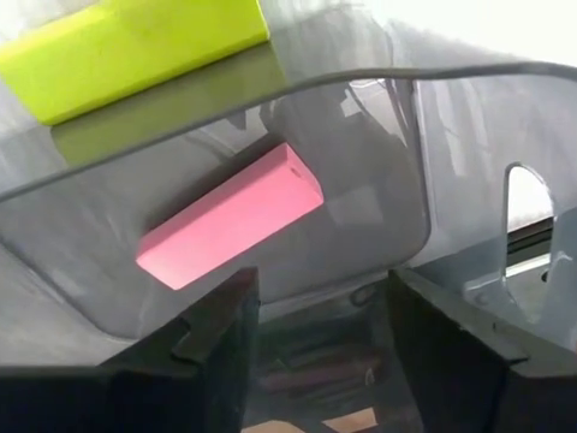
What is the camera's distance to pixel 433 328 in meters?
0.08

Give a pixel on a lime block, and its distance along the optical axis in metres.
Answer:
[125, 49], 0.113 metres

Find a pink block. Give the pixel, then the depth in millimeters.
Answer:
[230,217], 154 millimeters

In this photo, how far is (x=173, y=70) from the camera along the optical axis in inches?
4.64

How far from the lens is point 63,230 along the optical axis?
0.17 metres

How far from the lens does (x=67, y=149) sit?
117 mm

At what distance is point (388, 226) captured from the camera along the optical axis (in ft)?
0.60

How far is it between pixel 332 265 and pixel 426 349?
0.11 meters

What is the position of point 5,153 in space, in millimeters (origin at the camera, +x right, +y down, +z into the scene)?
(-99, -22, 134)

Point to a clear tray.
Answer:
(480, 144)

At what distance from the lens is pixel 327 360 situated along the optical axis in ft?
0.76

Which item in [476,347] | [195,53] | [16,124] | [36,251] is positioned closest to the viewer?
[476,347]

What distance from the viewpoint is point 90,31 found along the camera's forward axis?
4.28 inches

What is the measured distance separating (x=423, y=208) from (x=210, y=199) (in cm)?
9.6

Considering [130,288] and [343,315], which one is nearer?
[130,288]

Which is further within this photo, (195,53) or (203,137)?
(203,137)

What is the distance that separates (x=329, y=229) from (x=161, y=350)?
12.7 centimetres

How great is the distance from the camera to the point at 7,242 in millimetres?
169

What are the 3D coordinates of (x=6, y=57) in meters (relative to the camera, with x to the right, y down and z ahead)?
(-0.080, -0.045, 0.110)
